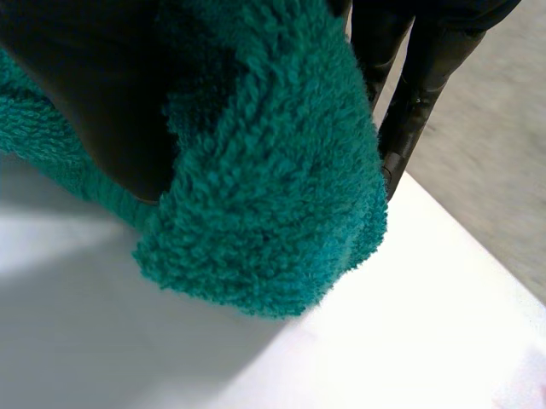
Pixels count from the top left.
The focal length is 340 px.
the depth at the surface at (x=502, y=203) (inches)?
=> 20.3
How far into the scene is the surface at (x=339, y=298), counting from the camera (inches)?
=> 7.8
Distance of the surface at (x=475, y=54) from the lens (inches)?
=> 19.4
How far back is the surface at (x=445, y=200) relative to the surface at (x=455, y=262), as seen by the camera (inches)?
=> 6.9
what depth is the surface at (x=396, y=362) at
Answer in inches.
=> 7.4
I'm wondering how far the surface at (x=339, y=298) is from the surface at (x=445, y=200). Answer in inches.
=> 17.4
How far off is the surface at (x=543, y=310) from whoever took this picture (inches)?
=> 19.2
